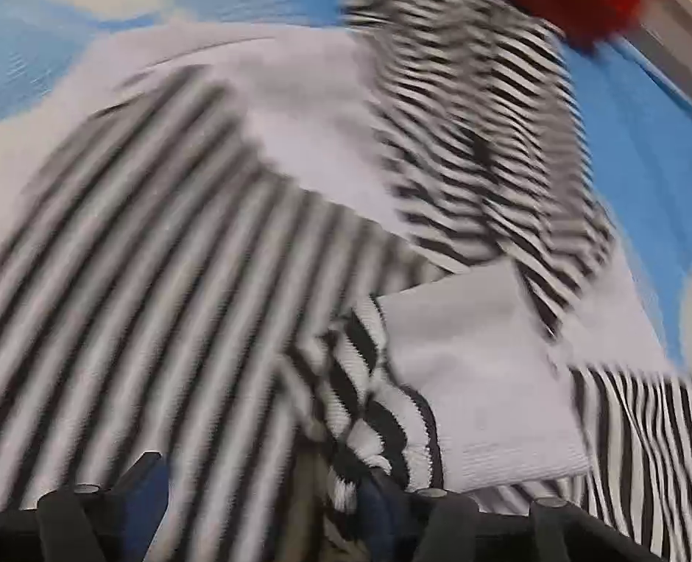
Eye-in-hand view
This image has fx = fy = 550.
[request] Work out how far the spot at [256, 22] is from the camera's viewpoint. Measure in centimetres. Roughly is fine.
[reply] Estimated at 34cm.
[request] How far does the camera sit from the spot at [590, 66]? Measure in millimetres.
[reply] About 623mm from the camera.
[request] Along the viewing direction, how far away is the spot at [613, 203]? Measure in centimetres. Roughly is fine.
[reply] Close to 45cm.
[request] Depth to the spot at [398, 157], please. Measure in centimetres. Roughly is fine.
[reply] Roughly 31cm from the viewpoint.
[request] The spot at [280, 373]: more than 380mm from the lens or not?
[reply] no
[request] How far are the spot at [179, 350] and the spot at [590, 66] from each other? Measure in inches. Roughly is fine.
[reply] About 25in apart.
